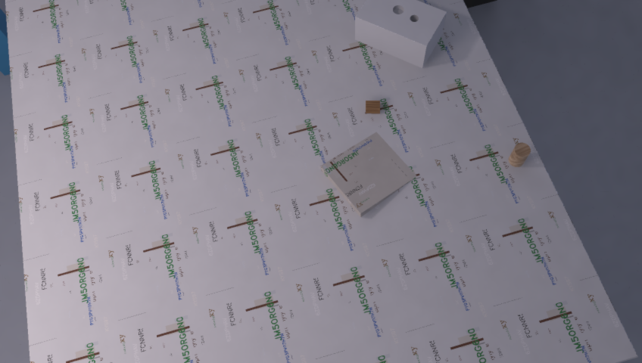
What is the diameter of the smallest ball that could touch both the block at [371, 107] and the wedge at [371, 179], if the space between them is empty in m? ~0.04m
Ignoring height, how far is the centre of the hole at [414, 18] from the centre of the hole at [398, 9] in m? ~0.04m
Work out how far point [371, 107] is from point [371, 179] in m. ~0.15m
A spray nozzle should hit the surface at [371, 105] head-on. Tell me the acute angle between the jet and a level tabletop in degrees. ~89°
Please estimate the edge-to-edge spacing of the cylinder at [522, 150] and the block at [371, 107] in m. ~0.26m
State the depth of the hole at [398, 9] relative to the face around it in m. ~0.01m
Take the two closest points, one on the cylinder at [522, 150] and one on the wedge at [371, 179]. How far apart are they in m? ~0.17m
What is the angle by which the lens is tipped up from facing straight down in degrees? ~24°
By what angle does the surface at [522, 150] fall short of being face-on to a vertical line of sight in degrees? ~0°
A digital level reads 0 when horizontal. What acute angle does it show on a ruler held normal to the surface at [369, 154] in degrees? ~81°
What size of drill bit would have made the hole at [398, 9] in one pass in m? ~0.02m
